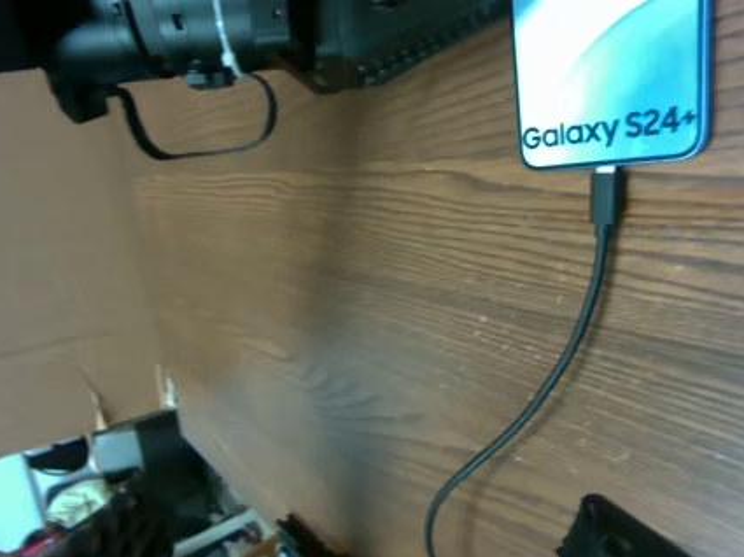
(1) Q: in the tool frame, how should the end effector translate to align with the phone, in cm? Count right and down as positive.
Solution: [9, -7]
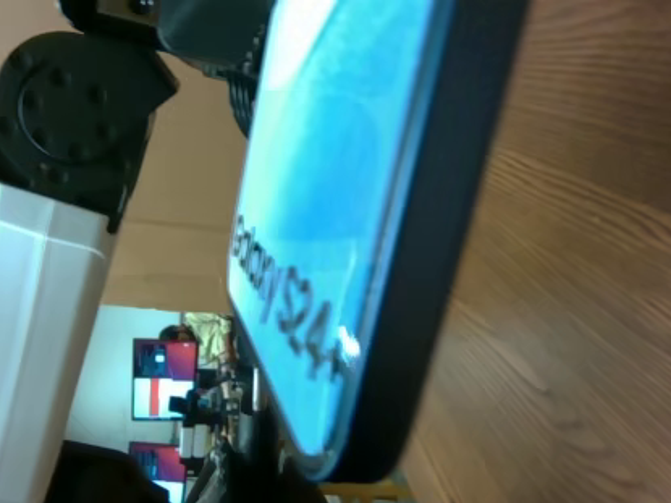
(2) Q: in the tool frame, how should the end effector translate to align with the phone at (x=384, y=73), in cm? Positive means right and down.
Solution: [1, -7]
